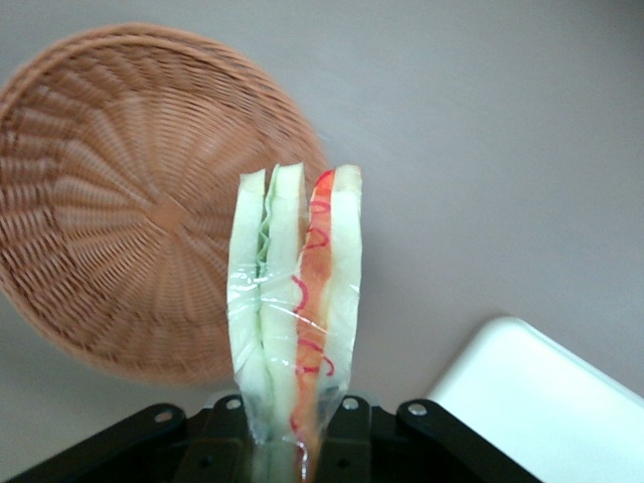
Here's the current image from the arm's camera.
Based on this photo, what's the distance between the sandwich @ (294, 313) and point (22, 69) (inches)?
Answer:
About 12.3 in, straight-line.
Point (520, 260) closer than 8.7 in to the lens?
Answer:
no
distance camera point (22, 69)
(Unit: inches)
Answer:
It's roughly 11.3 in from the lens.
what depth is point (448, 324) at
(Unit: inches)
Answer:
Depth: 15.7 in.
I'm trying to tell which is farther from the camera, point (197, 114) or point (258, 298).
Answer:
Point (197, 114), by depth.
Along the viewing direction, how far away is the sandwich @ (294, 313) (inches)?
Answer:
It's about 4.6 in away.
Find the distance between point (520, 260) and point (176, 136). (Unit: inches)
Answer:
Roughly 13.6 in.
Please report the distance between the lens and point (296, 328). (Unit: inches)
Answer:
It's about 4.5 in away.
